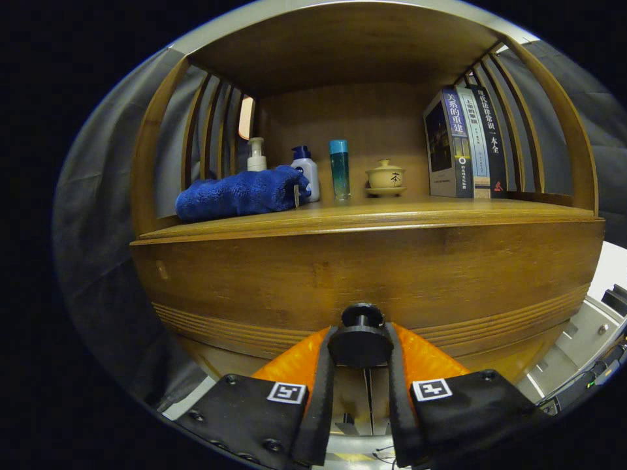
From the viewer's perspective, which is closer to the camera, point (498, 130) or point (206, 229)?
point (206, 229)

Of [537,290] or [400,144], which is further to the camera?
[400,144]

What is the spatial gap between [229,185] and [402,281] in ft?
0.749

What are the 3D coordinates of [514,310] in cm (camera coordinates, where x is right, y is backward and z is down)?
(18.6, -12.3, 8.4)

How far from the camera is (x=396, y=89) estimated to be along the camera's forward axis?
0.407 meters

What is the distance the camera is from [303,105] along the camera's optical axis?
1.555ft

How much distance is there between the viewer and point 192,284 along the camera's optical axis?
201 millimetres

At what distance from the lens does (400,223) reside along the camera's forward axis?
0.444ft

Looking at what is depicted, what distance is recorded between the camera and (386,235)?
14.1 centimetres

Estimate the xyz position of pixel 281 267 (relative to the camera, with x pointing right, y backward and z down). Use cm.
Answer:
(-2.5, -16.6, 2.9)

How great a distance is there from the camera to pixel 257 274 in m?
0.173

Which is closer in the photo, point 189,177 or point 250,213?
point 250,213

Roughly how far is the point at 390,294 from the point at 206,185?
26.6 cm

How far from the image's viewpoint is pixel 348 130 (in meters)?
0.469

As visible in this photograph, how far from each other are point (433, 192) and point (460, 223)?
1.194ft

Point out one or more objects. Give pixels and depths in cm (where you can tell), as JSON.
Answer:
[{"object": "cabinet", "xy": [368, 274], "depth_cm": 15.0}, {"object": "countertop", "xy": [394, 212]}, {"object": "round knob", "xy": [360, 341]}, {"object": "books", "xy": [466, 143], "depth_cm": 26.3}, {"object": "small lidded cup", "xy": [385, 176], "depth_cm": 39.6}]

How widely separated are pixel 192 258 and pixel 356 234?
0.160 m

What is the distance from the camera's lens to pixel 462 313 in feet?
0.453
